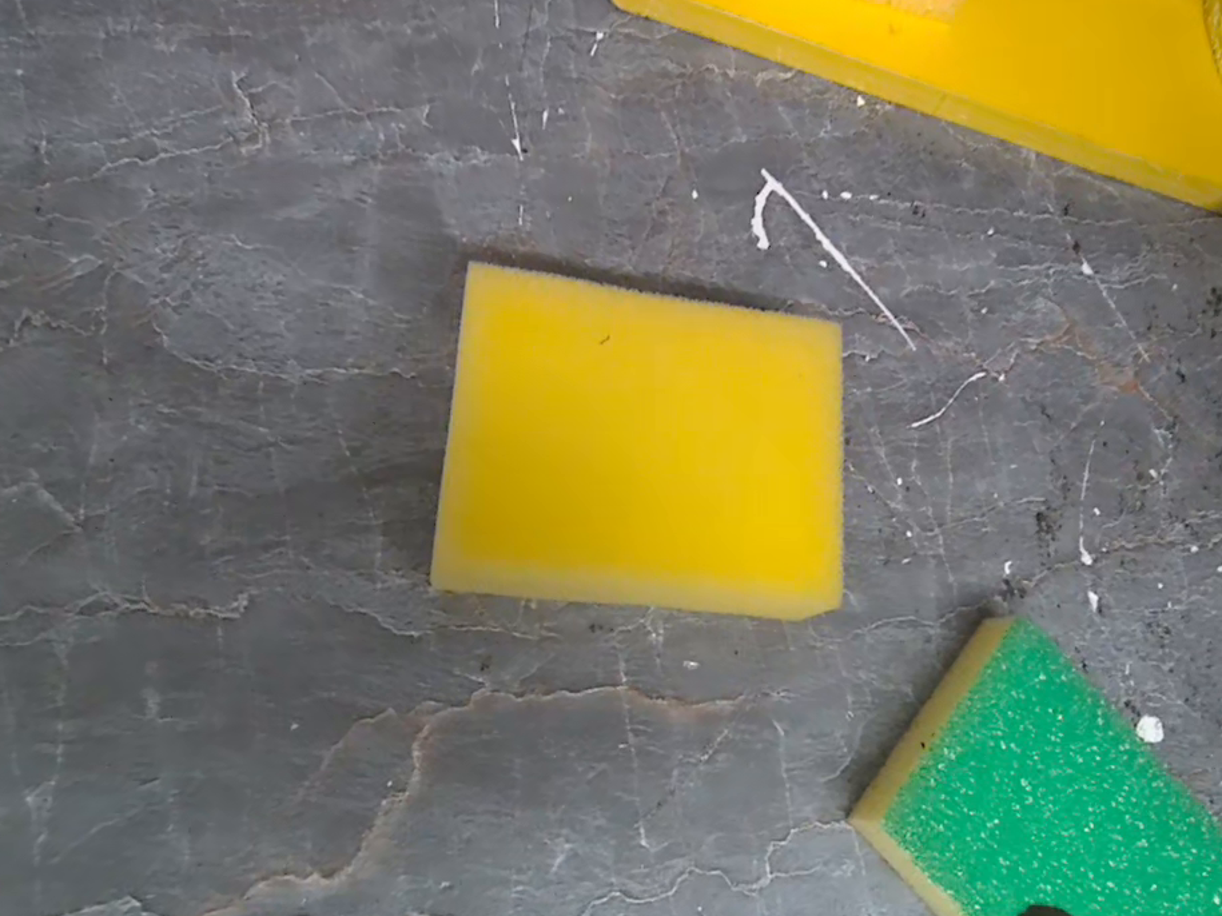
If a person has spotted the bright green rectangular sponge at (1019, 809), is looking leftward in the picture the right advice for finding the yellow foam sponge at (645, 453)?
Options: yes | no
yes
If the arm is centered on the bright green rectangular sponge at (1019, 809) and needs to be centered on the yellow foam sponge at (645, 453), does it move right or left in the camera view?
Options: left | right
left
